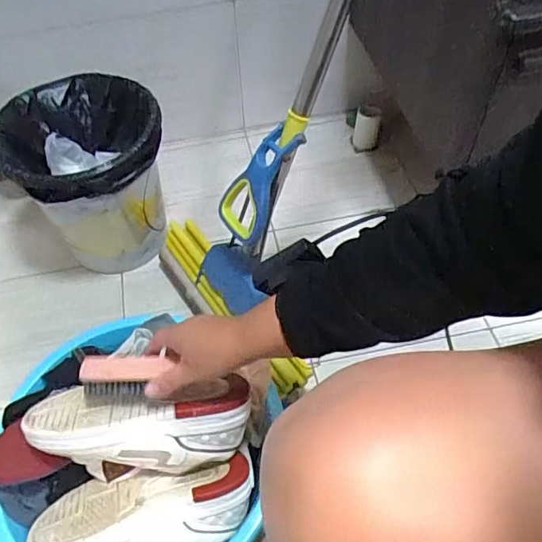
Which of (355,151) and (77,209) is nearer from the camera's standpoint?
(77,209)

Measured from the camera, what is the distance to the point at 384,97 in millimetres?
1072

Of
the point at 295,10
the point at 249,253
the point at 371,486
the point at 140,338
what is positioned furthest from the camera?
the point at 295,10

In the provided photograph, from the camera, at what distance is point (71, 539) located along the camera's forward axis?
0.524m

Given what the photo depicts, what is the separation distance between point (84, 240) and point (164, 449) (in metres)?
0.459

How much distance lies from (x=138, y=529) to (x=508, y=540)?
42.9 cm

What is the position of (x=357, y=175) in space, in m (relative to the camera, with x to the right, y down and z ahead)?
(0.173, -0.190, 1.065)

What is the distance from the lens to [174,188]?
1091 millimetres

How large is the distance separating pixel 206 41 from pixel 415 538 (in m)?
1.052

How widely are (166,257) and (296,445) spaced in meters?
0.685

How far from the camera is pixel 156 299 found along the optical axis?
0.915m

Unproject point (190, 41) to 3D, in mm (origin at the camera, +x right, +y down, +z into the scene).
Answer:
(-167, -468, 1086)

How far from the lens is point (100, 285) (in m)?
0.934

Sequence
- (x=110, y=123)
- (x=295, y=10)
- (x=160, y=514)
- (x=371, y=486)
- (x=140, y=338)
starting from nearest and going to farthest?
(x=371, y=486) < (x=160, y=514) < (x=140, y=338) < (x=110, y=123) < (x=295, y=10)

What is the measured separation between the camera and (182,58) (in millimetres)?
1133

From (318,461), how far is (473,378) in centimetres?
9.7

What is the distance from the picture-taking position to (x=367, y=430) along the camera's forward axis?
0.869 ft

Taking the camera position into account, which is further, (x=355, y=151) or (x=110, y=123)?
(x=355, y=151)

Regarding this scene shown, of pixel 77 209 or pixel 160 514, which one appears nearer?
pixel 160 514

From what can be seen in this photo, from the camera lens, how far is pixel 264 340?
1.557ft

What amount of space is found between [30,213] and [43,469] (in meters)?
0.611

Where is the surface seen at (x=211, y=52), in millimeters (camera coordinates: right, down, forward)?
(-126, -456, 1109)

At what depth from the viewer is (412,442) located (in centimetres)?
25.8
